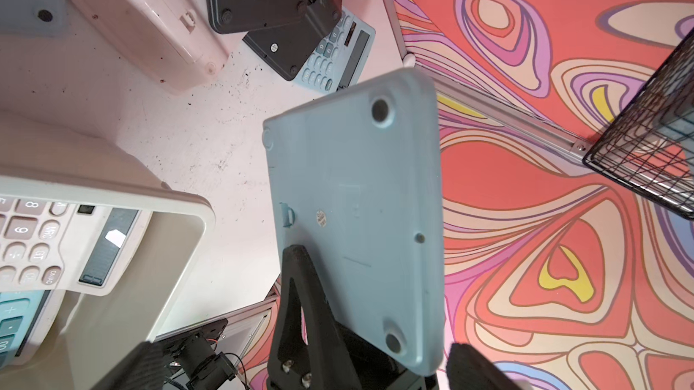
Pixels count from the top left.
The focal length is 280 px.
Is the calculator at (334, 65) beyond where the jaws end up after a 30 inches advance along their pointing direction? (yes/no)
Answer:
No
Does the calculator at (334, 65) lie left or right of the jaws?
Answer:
Right, as far as I can tell.
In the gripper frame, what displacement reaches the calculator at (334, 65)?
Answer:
The gripper should go 0.9 inches right, 2.5 inches up and 17.3 inches forward.
